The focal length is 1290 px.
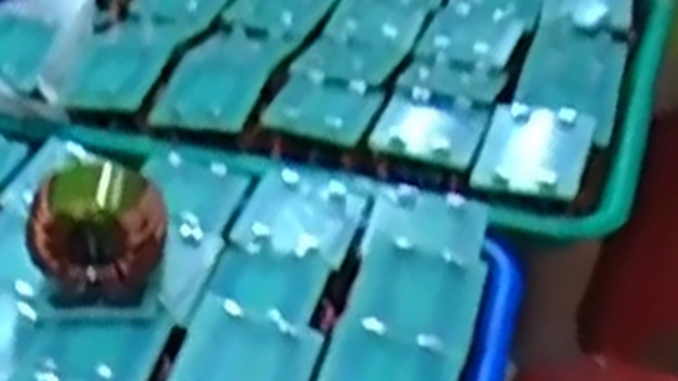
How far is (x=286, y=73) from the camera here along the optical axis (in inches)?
25.74

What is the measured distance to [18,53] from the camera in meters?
0.63

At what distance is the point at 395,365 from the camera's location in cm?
45.3

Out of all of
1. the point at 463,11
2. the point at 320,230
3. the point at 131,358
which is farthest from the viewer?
the point at 463,11

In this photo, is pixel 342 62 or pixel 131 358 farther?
pixel 342 62

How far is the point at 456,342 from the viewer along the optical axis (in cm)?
46.5

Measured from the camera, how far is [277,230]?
1.703 feet

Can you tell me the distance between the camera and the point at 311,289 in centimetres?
49.3

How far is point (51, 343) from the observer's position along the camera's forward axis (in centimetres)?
47.3

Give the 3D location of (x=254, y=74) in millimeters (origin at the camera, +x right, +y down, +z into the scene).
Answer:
(-41, -56, 629)

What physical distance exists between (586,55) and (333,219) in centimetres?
18.9

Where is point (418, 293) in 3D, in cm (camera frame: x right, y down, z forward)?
(3.0, 3.8, 48.2)

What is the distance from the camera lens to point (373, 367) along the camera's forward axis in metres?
0.45

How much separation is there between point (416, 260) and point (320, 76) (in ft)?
0.57

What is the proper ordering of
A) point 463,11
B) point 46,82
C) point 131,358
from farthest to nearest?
point 463,11 > point 46,82 > point 131,358

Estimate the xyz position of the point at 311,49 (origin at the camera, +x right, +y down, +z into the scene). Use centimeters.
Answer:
(-1.4, -7.3, 66.8)

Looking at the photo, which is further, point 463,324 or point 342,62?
point 342,62

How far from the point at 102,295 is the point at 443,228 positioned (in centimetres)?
14.5

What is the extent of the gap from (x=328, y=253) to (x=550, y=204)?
0.393ft

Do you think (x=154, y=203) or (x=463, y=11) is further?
(x=463, y=11)

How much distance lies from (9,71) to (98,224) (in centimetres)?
18.9

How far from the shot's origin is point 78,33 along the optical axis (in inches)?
25.57

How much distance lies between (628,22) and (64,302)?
39.0 cm
